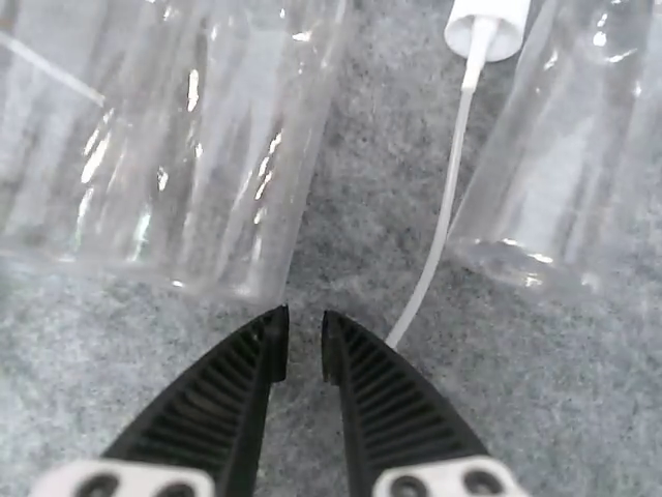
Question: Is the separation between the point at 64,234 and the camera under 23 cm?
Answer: yes

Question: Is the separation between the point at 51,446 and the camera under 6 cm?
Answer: no

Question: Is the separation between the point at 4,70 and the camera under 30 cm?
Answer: yes

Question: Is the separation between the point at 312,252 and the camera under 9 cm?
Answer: no

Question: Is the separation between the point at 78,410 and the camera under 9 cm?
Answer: no

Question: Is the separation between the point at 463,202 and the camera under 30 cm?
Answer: yes

